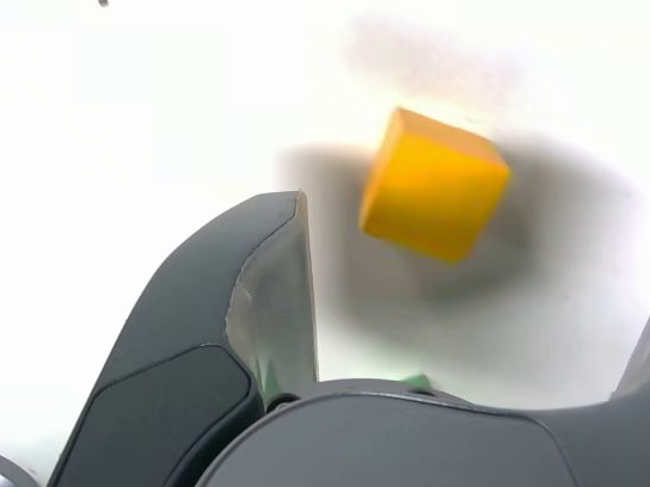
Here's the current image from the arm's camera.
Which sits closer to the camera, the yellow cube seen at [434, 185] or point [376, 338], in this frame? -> the yellow cube seen at [434, 185]
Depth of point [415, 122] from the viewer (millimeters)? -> 172 millimetres
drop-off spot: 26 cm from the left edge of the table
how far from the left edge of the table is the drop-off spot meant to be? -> it's meant to be 26 cm from the left edge.
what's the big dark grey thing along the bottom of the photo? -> it's part of the gripper the camera is mounted on.
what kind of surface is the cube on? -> a plain white surface
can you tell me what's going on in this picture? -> a blurry yellow-orange cube is on a white surface, with part of a dark grey gripper in the foreground.
